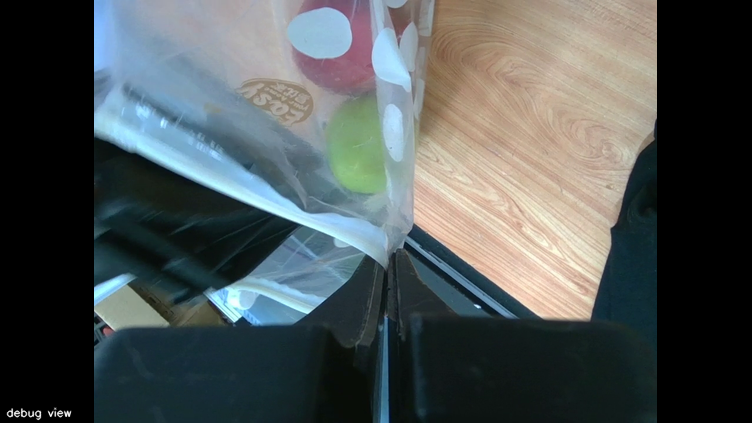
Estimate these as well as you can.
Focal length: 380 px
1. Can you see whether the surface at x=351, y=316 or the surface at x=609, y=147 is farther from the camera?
surface at x=609, y=147
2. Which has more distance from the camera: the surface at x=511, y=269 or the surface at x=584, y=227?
surface at x=511, y=269
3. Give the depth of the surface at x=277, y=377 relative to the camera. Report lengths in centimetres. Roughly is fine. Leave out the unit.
3
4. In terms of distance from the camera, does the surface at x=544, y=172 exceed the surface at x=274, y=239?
yes
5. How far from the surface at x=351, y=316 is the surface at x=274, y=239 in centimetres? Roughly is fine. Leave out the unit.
15
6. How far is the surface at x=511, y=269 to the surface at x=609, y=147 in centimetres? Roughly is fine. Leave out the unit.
14
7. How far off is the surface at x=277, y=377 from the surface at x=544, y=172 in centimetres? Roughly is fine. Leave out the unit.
28
